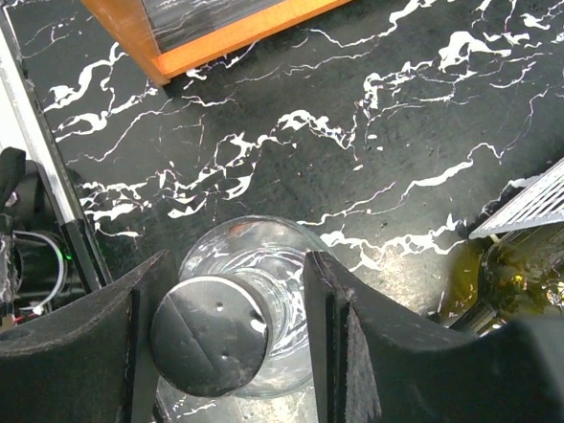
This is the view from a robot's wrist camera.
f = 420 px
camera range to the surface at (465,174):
0.340 m.
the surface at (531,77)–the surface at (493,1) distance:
0.074 m.
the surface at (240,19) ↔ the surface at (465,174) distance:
0.238 m.
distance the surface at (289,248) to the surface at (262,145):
0.197 m.
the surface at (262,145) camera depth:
0.359 m.
